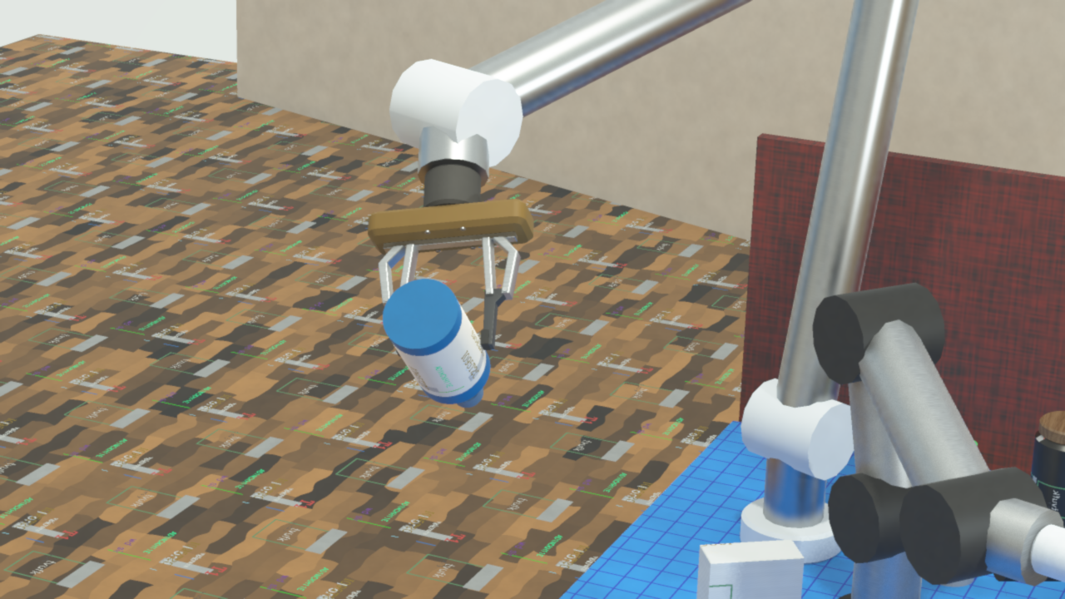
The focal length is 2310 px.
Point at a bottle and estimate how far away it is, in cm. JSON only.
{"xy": [437, 342], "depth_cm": 201.5}
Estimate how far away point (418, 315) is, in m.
2.031
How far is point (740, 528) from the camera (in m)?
2.582
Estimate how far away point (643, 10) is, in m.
2.266
